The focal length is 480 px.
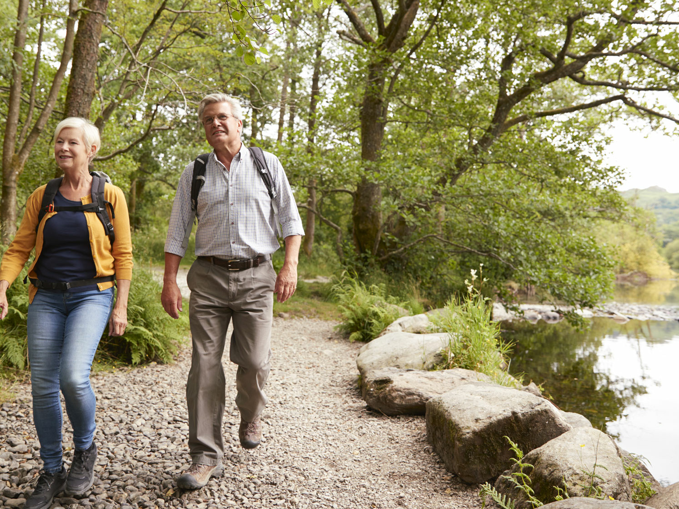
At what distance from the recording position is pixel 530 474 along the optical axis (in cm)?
265

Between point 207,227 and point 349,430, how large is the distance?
215 cm

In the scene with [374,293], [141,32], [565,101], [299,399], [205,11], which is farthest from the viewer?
[565,101]

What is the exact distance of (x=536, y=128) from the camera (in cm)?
1127

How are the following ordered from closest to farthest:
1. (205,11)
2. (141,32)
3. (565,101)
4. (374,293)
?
(205,11), (374,293), (141,32), (565,101)

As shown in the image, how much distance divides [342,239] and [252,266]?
9.35 m

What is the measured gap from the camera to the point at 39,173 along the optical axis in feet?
30.3

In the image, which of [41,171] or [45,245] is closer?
[45,245]

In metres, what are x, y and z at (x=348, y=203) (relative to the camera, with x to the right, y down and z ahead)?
(0.37, -2.18, 20.78)

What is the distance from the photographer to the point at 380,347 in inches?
215

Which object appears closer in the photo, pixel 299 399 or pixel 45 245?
pixel 45 245

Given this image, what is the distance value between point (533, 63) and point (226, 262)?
11.0 meters

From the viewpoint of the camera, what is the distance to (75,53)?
219 inches

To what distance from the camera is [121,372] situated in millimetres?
4768

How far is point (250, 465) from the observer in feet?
10.2

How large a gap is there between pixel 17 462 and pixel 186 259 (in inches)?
470

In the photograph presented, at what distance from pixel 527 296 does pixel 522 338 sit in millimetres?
7905

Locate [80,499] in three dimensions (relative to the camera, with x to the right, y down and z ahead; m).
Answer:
(-1.36, 1.29, 2.48)

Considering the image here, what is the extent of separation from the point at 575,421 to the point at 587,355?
6.50 meters

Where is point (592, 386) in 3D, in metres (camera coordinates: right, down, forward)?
(3.79, 1.99, 7.45)

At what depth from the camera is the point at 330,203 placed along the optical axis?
18.6m

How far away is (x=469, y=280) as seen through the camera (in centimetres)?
1061

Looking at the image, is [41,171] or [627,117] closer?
[41,171]
